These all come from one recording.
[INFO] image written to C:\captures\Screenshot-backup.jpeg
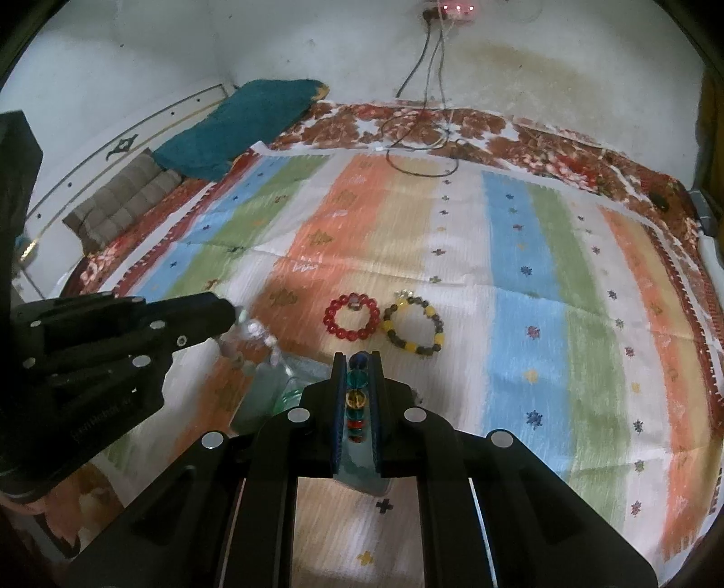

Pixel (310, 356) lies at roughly 31.1 centimeters from the camera.
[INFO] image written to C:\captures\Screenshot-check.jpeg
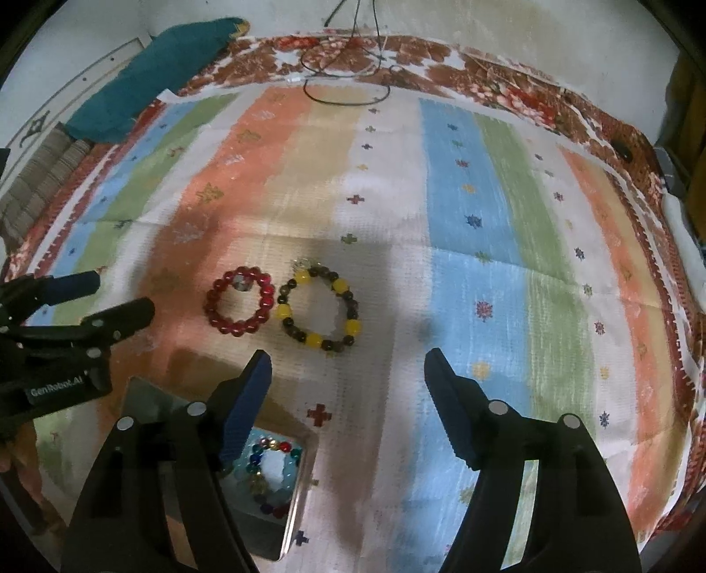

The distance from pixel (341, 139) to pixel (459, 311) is 29.2 centimeters.
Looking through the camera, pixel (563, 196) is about 33.9 centimeters away.
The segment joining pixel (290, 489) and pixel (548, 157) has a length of 65.0 centimeters.
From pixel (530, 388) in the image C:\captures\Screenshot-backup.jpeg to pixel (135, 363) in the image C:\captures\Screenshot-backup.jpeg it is 33.7 centimeters.
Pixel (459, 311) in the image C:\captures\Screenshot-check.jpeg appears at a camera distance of 24.0 centimeters.
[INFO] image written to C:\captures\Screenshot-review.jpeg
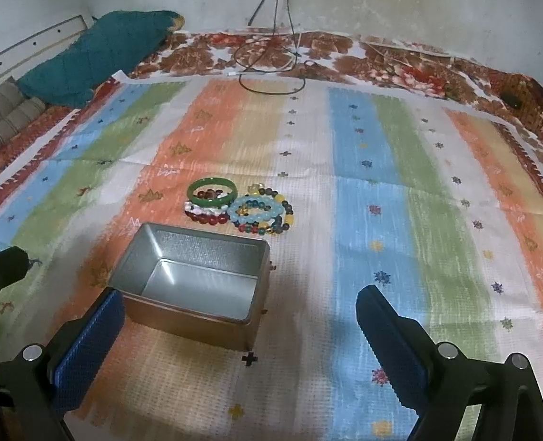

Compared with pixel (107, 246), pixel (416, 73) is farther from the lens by 44.1 centimeters.
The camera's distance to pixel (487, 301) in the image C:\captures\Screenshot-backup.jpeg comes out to 33.9 centimeters.
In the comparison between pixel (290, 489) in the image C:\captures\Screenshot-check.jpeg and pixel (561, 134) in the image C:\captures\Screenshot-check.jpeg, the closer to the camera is pixel (290, 489) in the image C:\captures\Screenshot-check.jpeg.
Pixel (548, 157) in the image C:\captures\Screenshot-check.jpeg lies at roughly 39.1 centimeters from the camera.
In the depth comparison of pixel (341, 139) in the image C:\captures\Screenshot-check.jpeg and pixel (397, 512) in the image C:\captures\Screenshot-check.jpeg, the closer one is pixel (397, 512) in the image C:\captures\Screenshot-check.jpeg.
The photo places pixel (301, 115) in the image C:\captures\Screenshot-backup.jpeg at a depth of 84.2 centimeters.
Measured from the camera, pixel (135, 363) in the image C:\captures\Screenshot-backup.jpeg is 6.5 centimeters away.
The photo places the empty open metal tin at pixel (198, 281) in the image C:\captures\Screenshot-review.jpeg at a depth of 32.0 centimeters.
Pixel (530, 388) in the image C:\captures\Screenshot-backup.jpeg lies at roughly 26.0 centimeters from the camera.
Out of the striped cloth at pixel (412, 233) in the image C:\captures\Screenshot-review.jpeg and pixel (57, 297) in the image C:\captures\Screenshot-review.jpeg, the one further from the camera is the striped cloth at pixel (412, 233) in the image C:\captures\Screenshot-review.jpeg.
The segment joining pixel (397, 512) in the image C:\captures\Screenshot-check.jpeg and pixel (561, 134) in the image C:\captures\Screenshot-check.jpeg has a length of 81.9 centimeters.
